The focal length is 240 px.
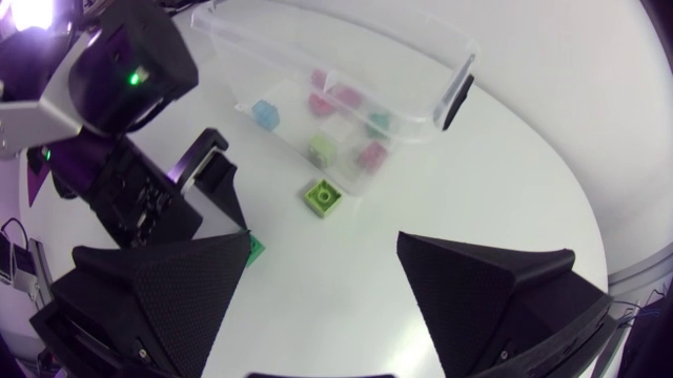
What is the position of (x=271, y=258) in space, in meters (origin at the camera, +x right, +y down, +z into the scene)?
(-0.062, 0.092, 0.253)

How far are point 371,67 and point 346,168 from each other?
158 mm

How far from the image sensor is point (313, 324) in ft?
0.73

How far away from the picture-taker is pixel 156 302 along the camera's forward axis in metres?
0.04

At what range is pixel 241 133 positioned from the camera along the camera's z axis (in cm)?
32.9

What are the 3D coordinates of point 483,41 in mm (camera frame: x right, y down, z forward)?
(328, -285, 363)

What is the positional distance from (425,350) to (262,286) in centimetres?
20.6

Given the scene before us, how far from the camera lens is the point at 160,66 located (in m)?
0.08

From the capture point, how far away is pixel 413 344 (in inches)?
8.35

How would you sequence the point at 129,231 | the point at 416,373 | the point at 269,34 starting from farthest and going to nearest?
the point at 269,34
the point at 416,373
the point at 129,231

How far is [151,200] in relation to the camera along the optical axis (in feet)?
0.34

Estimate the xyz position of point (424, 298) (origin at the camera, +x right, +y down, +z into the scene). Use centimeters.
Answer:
(3.7, 4.7, 7.8)

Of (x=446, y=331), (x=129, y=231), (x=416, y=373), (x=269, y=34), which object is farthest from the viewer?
(x=269, y=34)

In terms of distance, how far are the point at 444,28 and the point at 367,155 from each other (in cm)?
17.6

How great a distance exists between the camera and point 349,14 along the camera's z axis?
267 millimetres

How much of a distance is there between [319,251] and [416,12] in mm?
301

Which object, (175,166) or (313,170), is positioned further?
(313,170)

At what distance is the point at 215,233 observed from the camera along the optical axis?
0.26 m

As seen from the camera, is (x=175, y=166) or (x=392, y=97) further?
(x=392, y=97)

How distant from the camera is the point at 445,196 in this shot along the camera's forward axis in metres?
0.30

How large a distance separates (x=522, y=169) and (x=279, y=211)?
431 mm

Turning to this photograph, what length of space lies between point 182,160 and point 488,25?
553mm

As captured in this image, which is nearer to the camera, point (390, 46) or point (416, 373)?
point (416, 373)
